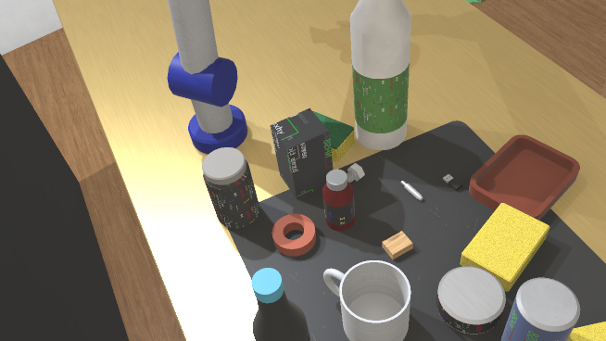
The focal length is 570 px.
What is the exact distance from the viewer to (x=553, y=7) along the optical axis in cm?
243.3

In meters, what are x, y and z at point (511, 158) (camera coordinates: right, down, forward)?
(0.337, -0.019, 0.926)

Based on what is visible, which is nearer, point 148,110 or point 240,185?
point 240,185

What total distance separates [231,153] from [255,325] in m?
0.298

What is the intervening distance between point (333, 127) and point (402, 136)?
0.119 metres

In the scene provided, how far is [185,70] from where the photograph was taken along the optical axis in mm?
909

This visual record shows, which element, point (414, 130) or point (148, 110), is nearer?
point (414, 130)

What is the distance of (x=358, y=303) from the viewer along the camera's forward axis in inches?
30.78

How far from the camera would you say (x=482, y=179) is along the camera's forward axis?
90.4 centimetres

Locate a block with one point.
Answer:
(397, 245)

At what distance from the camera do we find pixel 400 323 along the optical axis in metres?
0.700

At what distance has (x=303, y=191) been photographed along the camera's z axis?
2.998 ft

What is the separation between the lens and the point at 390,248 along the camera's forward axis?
82.3 cm

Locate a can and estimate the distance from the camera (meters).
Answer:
(539, 324), 0.614 meters

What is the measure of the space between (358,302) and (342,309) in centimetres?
7.2

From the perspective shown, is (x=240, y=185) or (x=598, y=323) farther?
(x=240, y=185)

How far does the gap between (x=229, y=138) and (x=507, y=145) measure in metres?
0.460

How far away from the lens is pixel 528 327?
627 mm

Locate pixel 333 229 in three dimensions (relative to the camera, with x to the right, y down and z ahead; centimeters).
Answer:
(4.6, 9.0, 87.2)

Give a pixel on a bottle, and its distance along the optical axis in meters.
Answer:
(283,336), 0.598 meters
